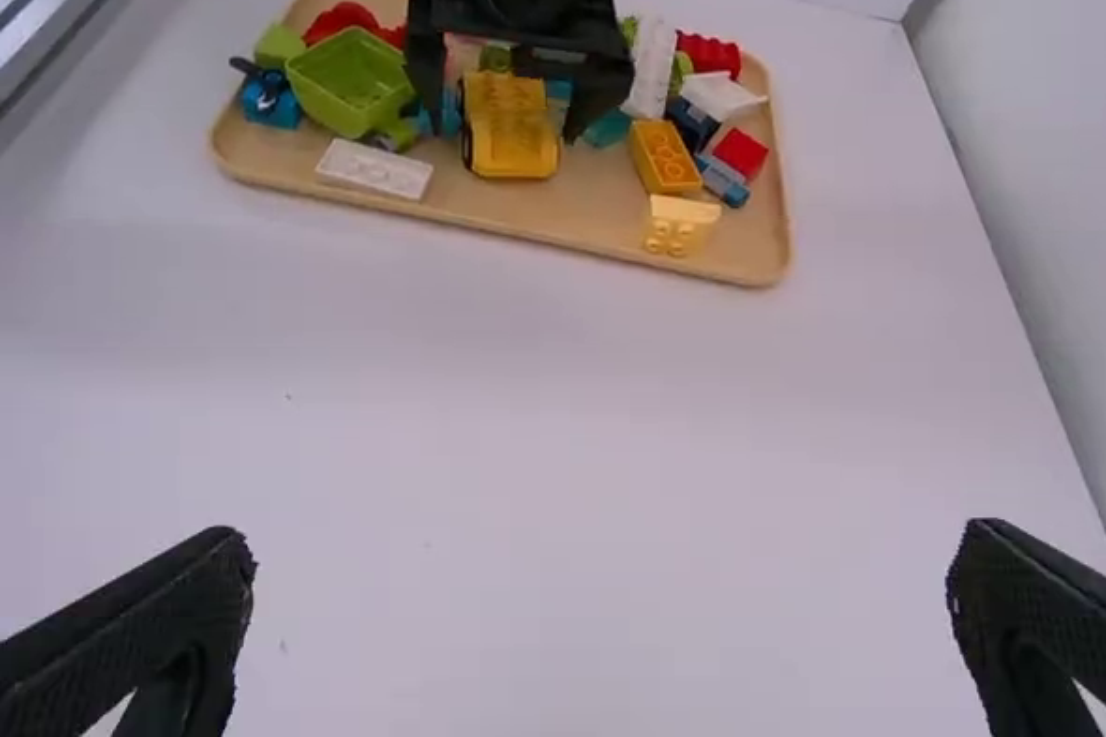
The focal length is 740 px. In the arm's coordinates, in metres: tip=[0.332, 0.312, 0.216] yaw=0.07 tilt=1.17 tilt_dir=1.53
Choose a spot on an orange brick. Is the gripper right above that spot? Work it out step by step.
Orange brick: pixel (666, 156)
Spot straight below the gripper: below the picture
Offset right in the picture ≈ 0.100 m
Offset up in the picture ≈ 0.373 m
Picture right, in the arm's axes = (cos(yaw), sin(yaw)) = (cos(0.07), sin(0.07)) = (0.998, 0.070)
Picture up, in the arm's axes = (-sin(yaw), cos(yaw)) = (-0.070, 0.998)
Move = offset right × picture right + offset up × picture up = 0.100 × (0.998, 0.070) + 0.373 × (-0.070, 0.998) = (0.074, 0.379) m
New position = tip + move = (0.332, 0.312) + (0.074, 0.379) = (0.406, 0.691) m
Length of the move = √(0.074² + 0.379²) = 0.386 m
Lined up (within 0.02 m)? 0.386 ≥ 0.02, so no
